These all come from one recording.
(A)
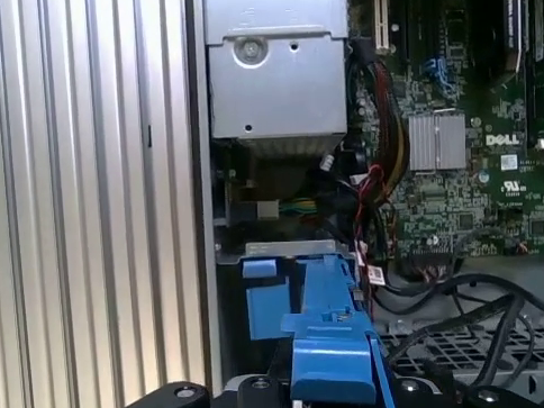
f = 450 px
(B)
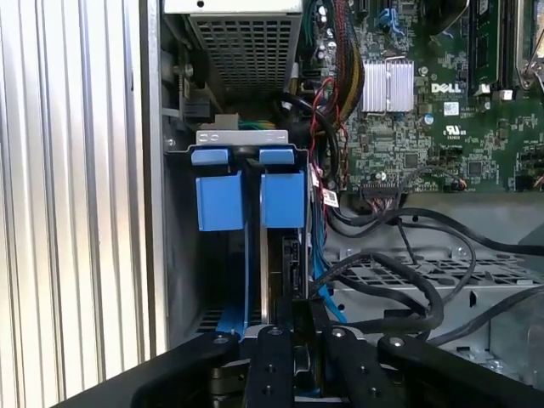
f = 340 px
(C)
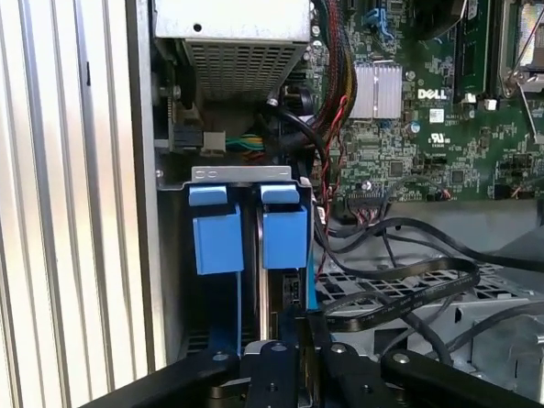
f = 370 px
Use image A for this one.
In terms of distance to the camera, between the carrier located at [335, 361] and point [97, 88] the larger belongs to point [97, 88].
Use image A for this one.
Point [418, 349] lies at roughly 32.3 centimeters from the camera.
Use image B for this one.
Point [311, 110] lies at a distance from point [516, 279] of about 18.8 centimeters.
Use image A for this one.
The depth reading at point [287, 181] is 35.1 centimeters.
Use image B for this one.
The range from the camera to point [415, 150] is 29.8 centimeters.
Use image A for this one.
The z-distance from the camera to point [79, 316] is 37.6 centimeters.
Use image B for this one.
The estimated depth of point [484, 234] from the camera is 31.5 centimeters.
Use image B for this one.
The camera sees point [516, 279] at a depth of 23.7 centimeters.
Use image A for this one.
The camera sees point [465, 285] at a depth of 36.0 centimeters.
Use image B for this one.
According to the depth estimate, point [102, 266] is 31.5 centimeters from the camera.
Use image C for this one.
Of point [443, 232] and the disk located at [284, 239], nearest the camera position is the disk located at [284, 239].
